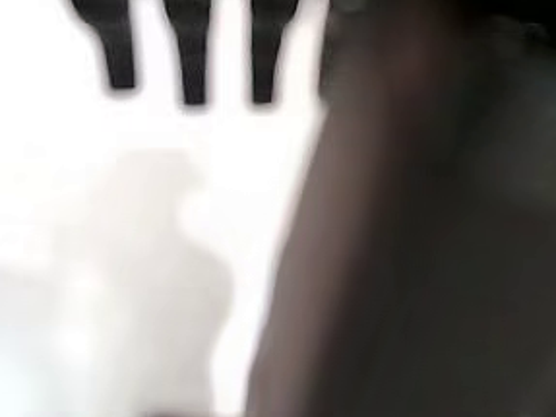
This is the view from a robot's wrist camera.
Please identify which of the point at (x=43, y=241) and the point at (x=334, y=383) is nearest the camera.
point at (x=334, y=383)
Estimate the distance that separates the point at (x=130, y=274) and the point at (x=43, y=241). I need it in mm. Number only.
75
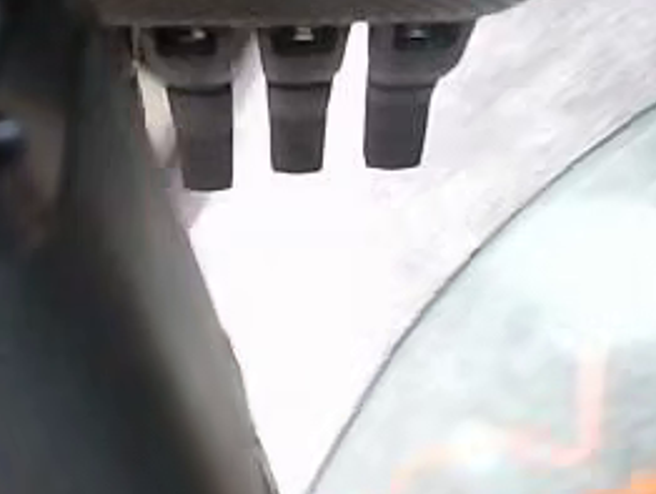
Please identify which of the point at (x=236, y=1) and the point at (x=494, y=452) is nearest the camera.
point at (x=236, y=1)
Estimate the distance that separates the point at (x=171, y=43) and the point at (x=236, y=1). I need it in mm. Number only.
51
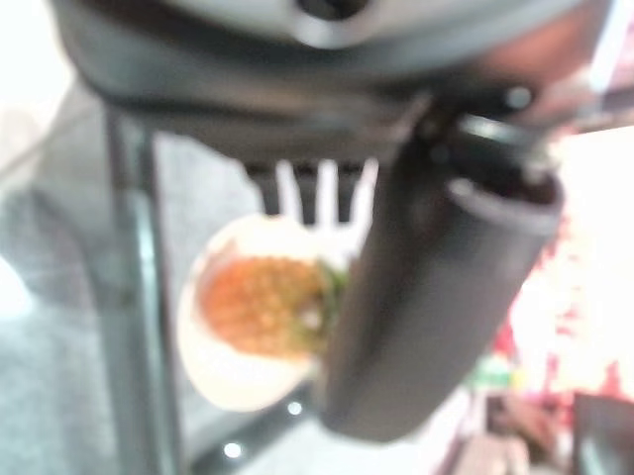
Please identify which of the point at (x=45, y=108) and the point at (x=523, y=24) is nearest the camera.
point at (x=523, y=24)
Estimate the distance that separates the point at (x=31, y=206) and the point at (x=369, y=243). I need it in mm. Number only.
189
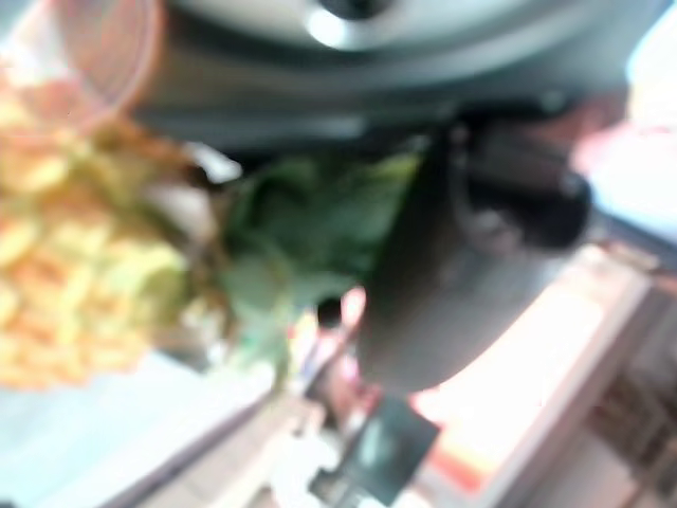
Please identify which of the point at (x=138, y=319) and the point at (x=385, y=17) is nearest the camera.
point at (x=385, y=17)
Estimate the distance that separates the point at (x=496, y=122) and the point at (x=552, y=254). I need it in mm. Number only.
22
